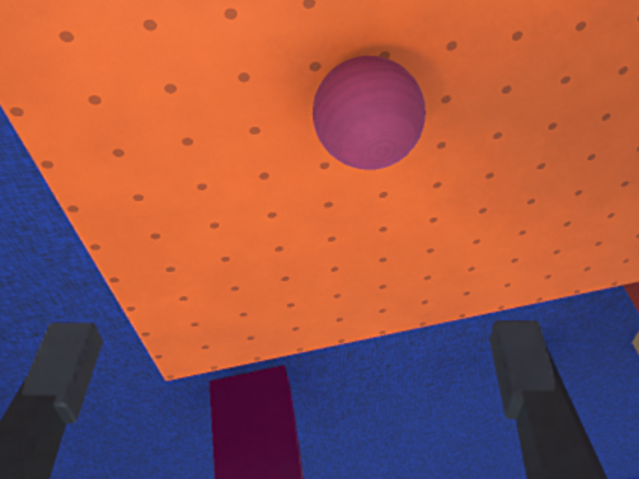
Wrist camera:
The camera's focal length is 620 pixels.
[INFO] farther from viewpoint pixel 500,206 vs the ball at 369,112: pixel 500,206
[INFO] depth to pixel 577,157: 375 mm
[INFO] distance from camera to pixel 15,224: 1330 mm
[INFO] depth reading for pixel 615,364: 2591 mm
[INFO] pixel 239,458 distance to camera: 1864 mm
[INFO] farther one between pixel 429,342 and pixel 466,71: pixel 429,342
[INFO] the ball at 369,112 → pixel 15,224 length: 1255 mm
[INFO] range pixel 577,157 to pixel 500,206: 57 mm
